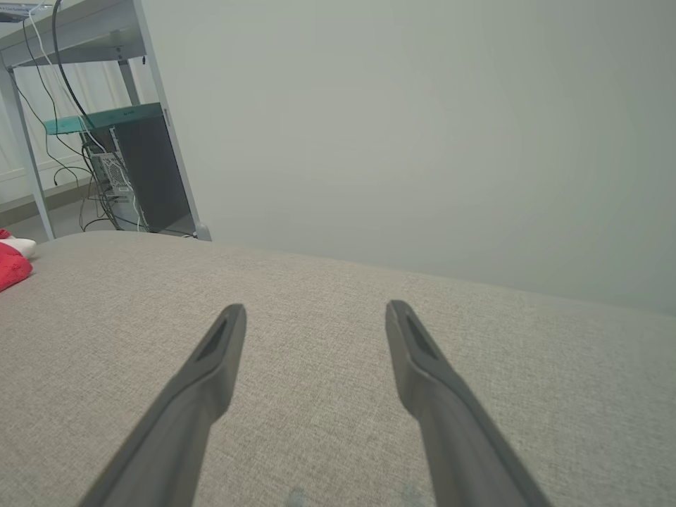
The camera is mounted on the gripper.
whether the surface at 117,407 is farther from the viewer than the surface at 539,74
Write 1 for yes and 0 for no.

0

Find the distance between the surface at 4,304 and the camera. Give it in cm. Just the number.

31.5

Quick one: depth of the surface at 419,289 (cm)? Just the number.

30.9

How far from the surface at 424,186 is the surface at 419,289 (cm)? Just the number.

28.3

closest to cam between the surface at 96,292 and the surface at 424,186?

surface at 96,292

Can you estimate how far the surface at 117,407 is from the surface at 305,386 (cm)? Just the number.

11.1

